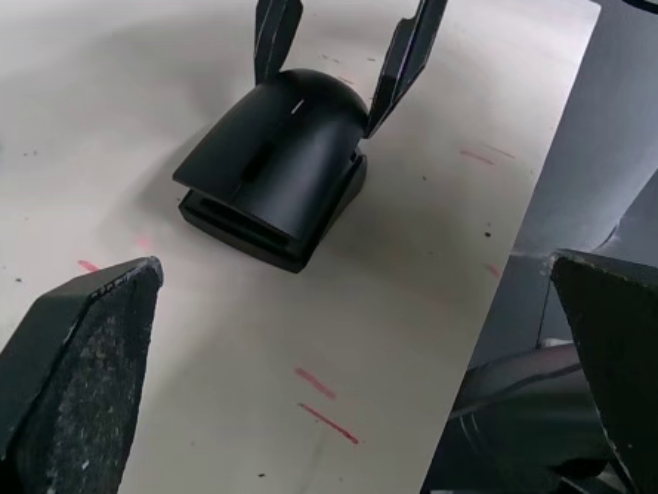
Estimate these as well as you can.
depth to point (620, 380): 8.6 cm
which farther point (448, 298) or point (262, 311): point (448, 298)
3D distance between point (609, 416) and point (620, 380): 0.7 cm
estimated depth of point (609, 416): 8.9 cm
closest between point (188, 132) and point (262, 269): point (262, 269)
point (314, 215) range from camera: 22.7 cm
